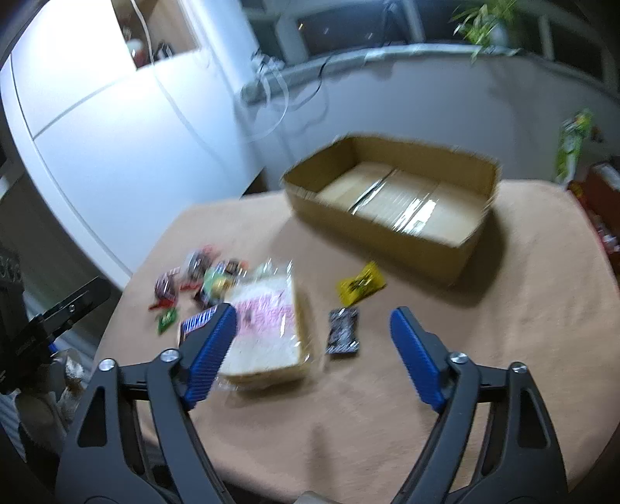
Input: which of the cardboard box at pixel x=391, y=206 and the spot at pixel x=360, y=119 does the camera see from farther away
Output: The spot at pixel x=360, y=119 is further.
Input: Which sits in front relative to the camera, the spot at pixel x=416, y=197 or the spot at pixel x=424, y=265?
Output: Going with the spot at pixel x=424, y=265.
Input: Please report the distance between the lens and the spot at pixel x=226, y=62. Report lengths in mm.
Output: It's 613 millimeters away.
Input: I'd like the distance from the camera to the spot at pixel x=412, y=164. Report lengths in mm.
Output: Roughly 329 millimeters.
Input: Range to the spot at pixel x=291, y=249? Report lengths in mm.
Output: The depth is 316 millimeters.
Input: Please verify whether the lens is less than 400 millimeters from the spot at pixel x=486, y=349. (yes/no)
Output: Yes.
